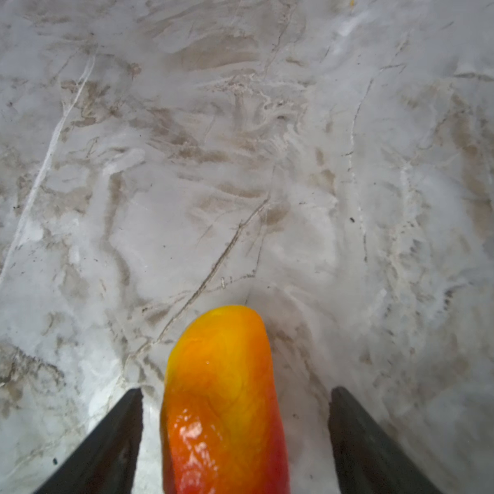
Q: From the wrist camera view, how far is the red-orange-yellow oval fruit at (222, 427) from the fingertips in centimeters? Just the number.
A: 0.8
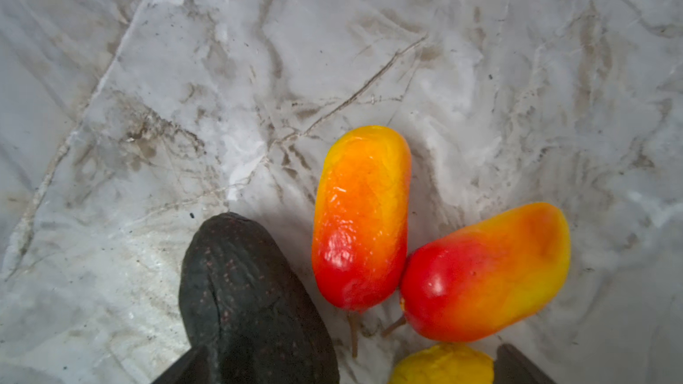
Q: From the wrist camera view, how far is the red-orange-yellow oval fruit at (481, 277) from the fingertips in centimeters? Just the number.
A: 6.1
